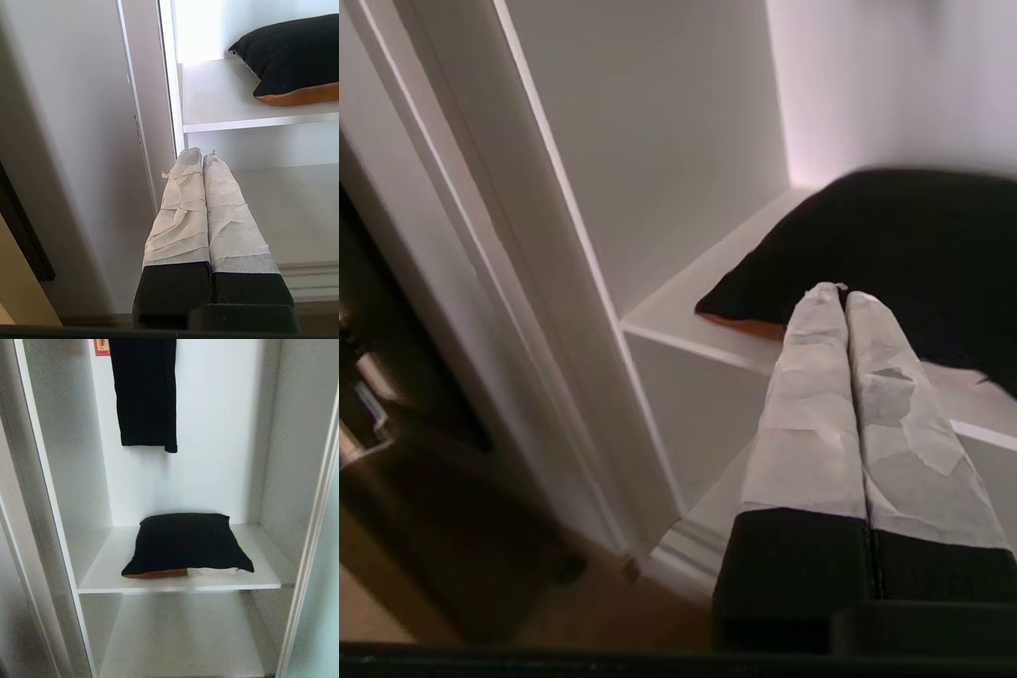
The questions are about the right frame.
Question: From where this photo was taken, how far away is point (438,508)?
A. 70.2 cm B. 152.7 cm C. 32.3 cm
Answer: B

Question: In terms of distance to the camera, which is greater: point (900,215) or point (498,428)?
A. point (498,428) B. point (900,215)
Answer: A

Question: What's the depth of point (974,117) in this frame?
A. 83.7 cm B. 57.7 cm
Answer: A

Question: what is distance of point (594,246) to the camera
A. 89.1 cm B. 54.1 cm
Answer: A

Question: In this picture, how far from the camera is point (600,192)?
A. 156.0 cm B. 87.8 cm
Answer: B

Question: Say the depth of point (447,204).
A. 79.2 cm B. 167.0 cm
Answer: A

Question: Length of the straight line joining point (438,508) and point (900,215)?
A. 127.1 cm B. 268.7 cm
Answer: A

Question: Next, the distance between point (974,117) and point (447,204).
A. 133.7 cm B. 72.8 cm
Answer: B

